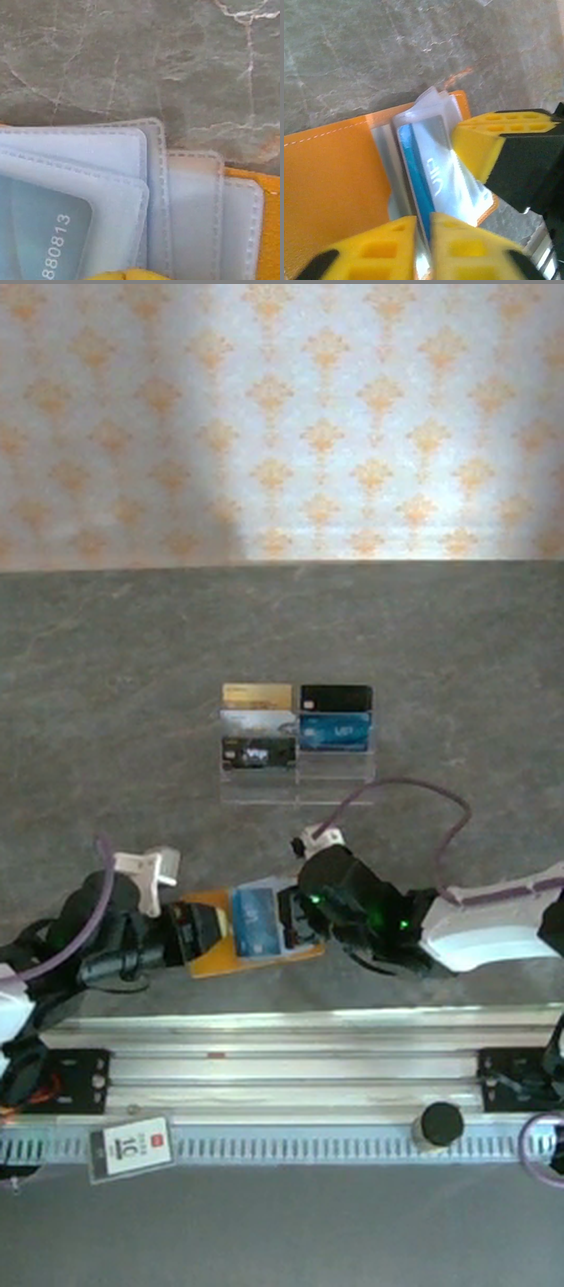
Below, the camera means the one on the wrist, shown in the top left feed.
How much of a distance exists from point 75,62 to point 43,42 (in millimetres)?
12

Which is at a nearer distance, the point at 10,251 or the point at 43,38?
the point at 10,251

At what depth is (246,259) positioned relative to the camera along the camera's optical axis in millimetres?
91

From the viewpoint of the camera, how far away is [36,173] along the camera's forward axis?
0.101 m

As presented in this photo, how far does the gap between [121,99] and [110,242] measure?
0.035 m

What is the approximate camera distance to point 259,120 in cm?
10.0

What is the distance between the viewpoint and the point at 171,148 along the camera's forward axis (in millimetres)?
106

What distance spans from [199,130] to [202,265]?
0.093 feet

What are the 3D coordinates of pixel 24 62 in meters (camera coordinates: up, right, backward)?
(0.021, -0.031, -0.127)

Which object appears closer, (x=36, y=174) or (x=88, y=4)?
(x=36, y=174)

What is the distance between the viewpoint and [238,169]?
0.098 metres

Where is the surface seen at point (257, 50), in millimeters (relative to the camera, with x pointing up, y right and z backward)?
(19, 25, -103)

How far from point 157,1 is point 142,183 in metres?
0.046

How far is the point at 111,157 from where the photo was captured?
9.8 cm

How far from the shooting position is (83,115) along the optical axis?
0.382 ft

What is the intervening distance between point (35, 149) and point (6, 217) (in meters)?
0.015

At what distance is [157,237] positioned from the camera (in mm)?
96

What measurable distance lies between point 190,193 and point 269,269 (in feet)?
0.066

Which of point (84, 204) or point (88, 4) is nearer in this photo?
point (84, 204)

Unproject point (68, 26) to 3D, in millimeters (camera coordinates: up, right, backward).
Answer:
(29, -19, -123)

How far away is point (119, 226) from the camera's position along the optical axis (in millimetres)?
95
